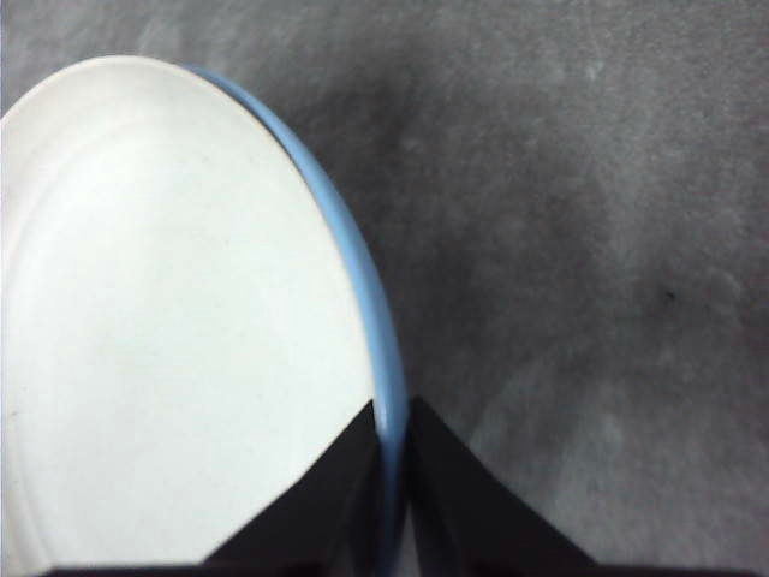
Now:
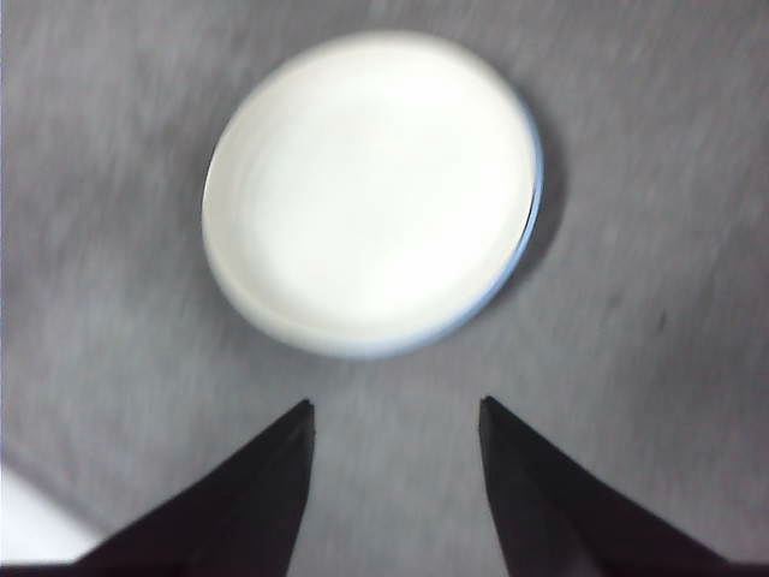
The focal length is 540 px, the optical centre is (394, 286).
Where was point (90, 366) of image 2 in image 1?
out of view
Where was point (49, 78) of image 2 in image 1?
out of view
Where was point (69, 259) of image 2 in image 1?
out of view
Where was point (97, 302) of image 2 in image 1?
out of view
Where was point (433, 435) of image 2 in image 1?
out of view
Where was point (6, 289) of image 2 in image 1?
out of view
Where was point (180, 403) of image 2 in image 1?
out of view
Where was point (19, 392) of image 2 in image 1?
out of view
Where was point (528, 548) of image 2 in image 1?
on the gripper
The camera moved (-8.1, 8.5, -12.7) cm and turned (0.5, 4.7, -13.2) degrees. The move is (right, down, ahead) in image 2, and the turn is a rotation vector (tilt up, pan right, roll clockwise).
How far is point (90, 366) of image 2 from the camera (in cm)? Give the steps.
Match in image 1: out of view, so can't triangulate
Depth by eye ≈ 39.4 cm
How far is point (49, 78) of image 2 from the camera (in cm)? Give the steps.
Match in image 1: out of view, so can't triangulate
Depth by eye ≈ 51.2 cm
